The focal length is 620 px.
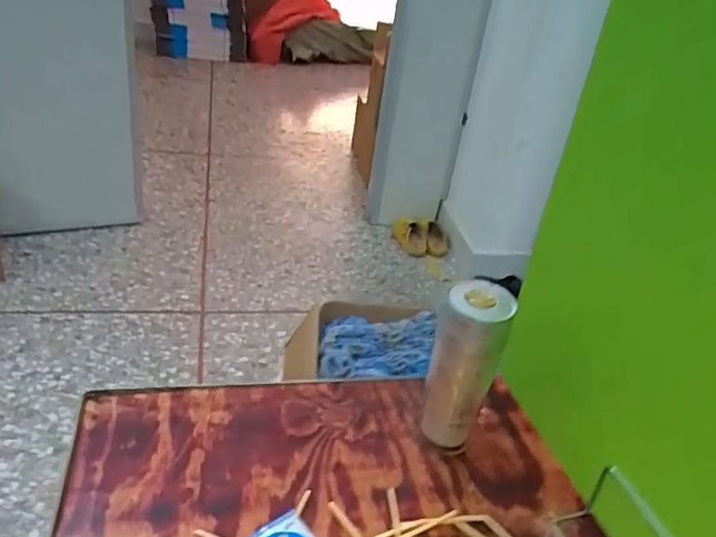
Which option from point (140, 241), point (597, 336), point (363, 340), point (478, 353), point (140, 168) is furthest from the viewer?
point (140, 168)

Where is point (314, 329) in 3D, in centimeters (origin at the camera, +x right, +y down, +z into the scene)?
(-9.3, 13.1, 131.5)

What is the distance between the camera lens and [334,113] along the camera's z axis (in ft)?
9.322

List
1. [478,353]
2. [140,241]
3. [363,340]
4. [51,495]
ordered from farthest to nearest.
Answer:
[140,241] → [51,495] → [363,340] → [478,353]

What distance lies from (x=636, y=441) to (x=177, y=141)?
240.3 cm

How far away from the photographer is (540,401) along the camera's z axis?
0.830 meters

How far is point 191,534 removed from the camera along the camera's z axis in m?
0.547

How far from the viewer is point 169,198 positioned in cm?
235.8

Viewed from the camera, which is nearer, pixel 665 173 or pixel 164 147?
pixel 665 173

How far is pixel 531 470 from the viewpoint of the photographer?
64.9cm

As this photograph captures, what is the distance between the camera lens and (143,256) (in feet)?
6.789

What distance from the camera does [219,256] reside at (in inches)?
80.84

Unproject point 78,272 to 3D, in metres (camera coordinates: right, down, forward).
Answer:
(-0.853, 0.013, 1.920)

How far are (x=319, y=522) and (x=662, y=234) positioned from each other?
464 millimetres

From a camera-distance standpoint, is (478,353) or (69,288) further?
(69,288)

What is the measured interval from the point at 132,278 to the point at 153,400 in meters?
1.320

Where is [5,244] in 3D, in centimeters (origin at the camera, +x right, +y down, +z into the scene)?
(-113.5, -7.8, 203.4)

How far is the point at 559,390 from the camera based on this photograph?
814 mm

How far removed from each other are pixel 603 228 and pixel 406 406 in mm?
295

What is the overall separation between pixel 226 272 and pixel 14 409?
75.1 centimetres

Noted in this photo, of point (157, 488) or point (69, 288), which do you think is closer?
point (157, 488)

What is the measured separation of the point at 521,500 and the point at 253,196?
1.842m

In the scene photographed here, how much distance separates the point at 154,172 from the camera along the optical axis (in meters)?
2.507
